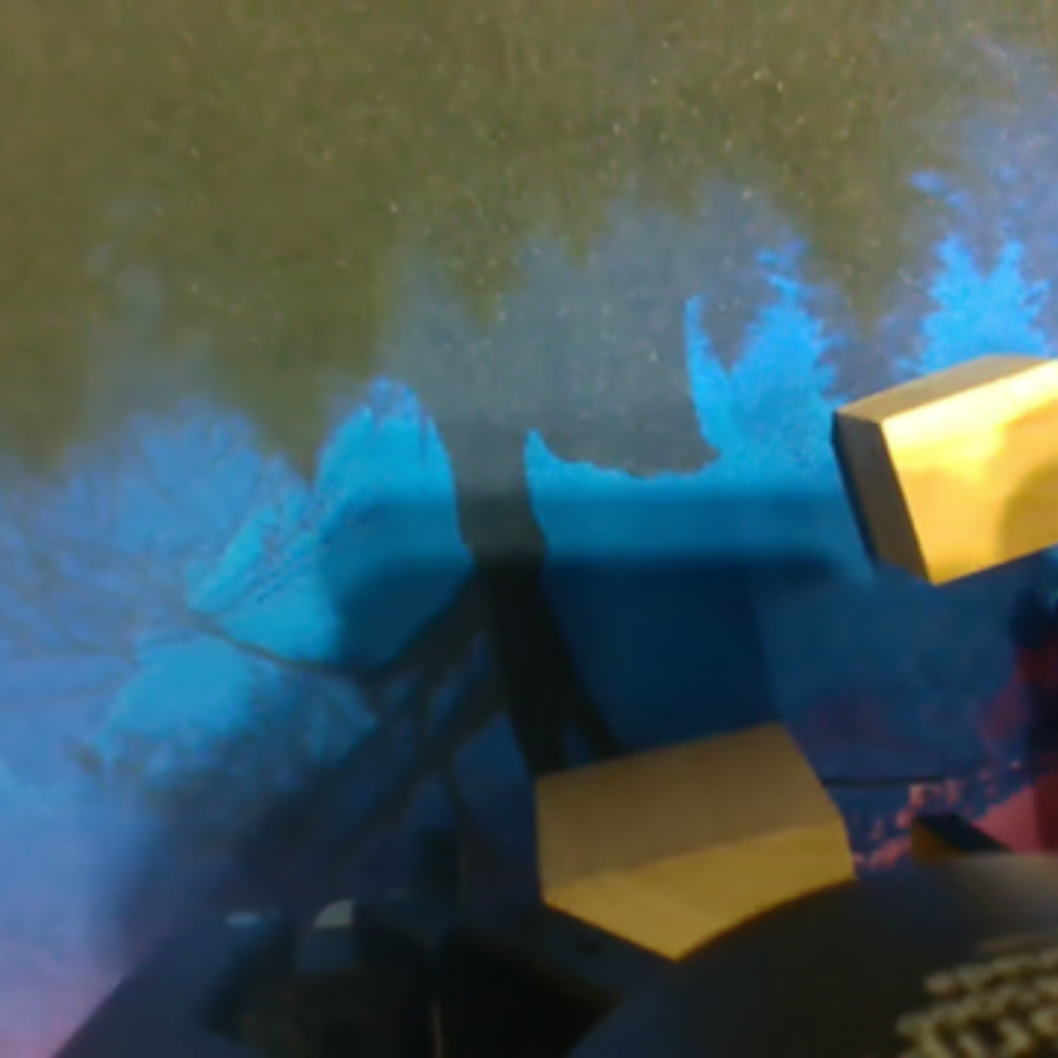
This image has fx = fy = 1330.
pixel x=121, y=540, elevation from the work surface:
0.0cm
